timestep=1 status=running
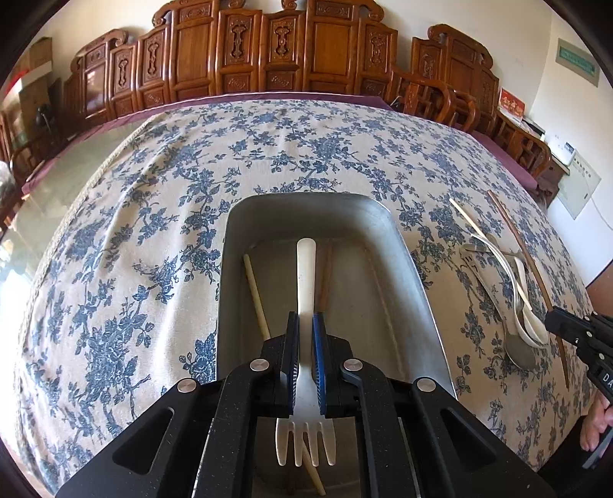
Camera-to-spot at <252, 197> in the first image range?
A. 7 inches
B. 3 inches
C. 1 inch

A

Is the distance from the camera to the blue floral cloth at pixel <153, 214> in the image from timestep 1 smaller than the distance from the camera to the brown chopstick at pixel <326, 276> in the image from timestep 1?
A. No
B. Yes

A

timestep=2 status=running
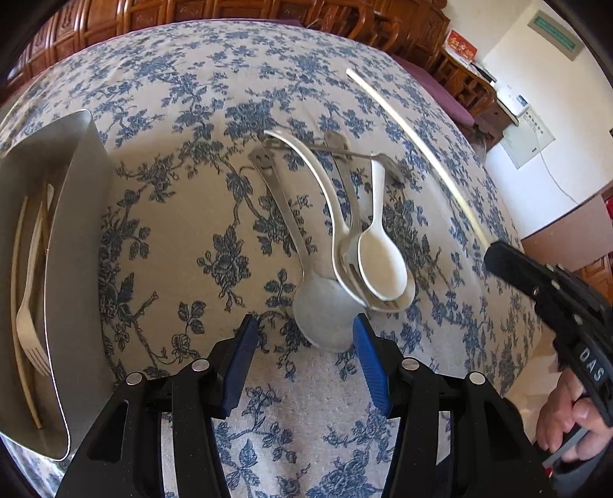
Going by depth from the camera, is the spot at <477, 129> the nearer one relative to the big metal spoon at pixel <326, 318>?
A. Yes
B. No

B

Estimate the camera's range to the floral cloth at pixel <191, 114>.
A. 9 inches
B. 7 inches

B

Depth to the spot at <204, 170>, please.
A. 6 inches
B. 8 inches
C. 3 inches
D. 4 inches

A

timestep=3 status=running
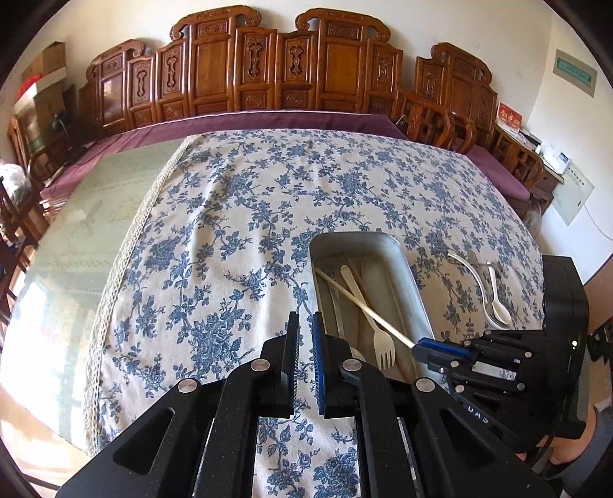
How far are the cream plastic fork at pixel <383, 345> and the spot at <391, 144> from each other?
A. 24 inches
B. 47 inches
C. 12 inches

A

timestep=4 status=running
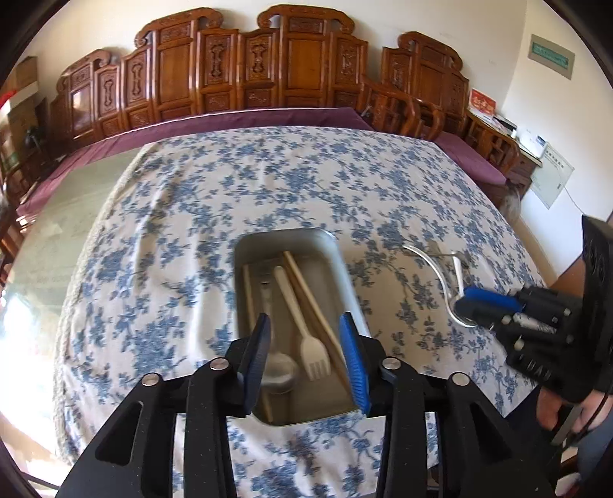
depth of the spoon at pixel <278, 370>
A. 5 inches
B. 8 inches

B

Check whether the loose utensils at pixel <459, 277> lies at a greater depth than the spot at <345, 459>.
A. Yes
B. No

A

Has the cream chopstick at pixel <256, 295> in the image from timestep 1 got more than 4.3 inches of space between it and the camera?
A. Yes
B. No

A

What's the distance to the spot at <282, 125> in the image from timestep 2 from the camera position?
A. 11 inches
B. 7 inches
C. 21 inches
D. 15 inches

B

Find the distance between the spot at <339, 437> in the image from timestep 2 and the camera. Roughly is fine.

5 inches

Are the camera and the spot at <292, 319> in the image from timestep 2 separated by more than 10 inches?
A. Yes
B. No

B

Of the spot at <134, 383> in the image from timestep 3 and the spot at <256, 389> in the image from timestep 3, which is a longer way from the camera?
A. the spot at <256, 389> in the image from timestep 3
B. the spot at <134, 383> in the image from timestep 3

B

